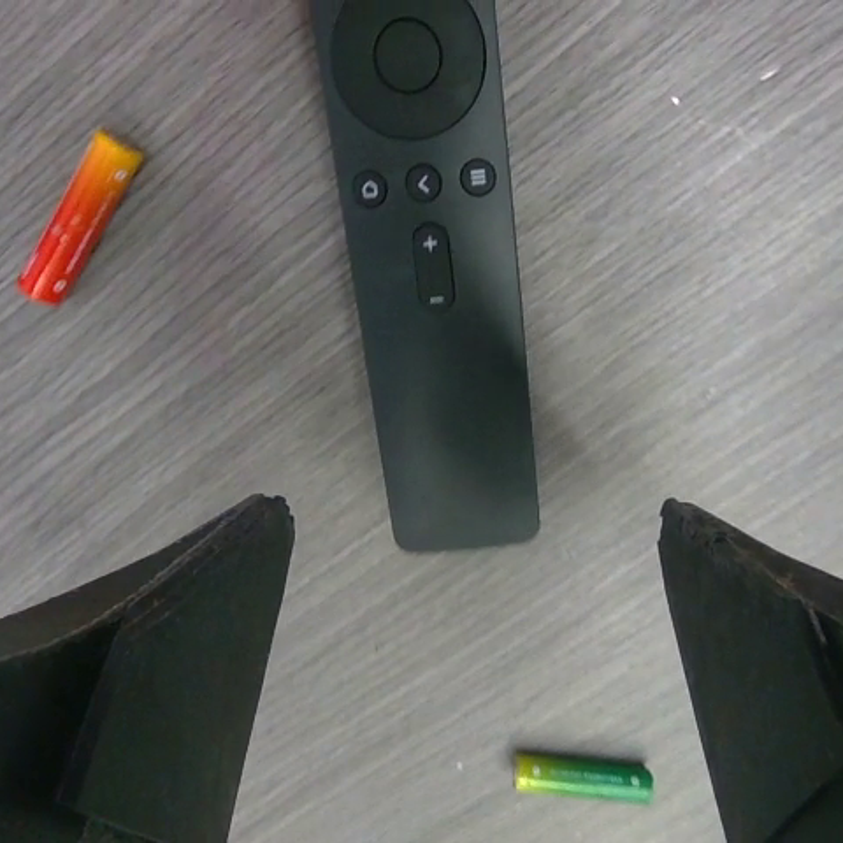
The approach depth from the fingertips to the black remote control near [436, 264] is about 4.5 centimetres.
